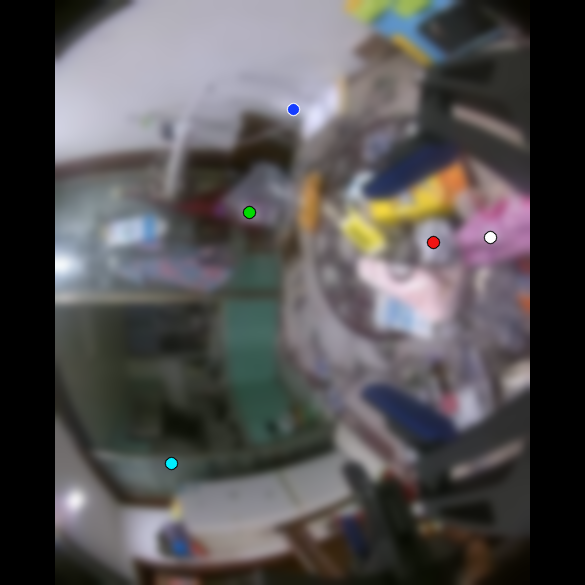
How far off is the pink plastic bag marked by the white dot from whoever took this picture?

The pink plastic bag marked by the white dot sits about 0.148 m away.

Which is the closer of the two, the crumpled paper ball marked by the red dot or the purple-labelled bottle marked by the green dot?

The crumpled paper ball is closest.

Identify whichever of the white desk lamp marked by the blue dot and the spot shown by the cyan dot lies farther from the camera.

That's the spot shown by the cyan dot.

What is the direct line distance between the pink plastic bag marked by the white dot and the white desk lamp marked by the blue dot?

About 0.647 m.

